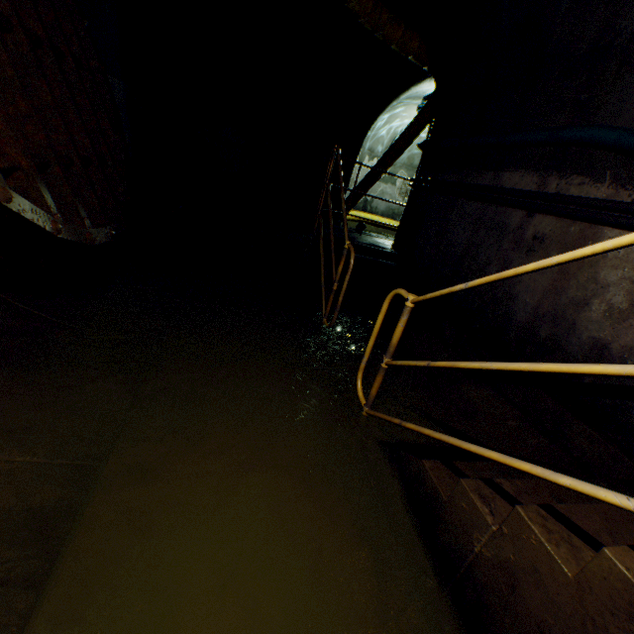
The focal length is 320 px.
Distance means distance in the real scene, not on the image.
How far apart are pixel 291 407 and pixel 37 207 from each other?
208 centimetres

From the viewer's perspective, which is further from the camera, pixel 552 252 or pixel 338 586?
pixel 552 252

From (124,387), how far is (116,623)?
1.31 m

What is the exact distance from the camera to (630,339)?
2.13 metres

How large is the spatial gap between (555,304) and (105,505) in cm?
341

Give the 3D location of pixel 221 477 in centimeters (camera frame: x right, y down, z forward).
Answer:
(-58, 98, 193)

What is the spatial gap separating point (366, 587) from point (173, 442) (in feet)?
4.54

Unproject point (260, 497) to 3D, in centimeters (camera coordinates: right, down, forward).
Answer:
(-34, 107, 188)

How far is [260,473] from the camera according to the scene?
2.03 metres

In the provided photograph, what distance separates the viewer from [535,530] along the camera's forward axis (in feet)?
3.84

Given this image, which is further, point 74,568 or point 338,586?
point 338,586

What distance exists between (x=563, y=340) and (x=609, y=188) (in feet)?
3.87

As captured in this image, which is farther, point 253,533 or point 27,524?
point 253,533

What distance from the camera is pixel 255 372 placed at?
9.73 feet

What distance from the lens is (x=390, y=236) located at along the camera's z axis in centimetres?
1487

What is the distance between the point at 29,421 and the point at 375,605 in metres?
2.07

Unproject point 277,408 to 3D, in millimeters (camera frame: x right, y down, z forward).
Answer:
(-323, 755, 2613)

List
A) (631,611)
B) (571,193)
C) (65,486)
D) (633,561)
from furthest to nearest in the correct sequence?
(571,193) > (65,486) > (633,561) > (631,611)

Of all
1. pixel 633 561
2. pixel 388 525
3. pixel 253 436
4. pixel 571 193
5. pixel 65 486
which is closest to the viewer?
pixel 633 561

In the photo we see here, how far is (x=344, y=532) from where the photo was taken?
183cm

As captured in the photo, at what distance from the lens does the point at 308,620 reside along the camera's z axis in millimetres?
1423

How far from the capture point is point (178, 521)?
5.41 ft

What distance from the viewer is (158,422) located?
2.18 metres
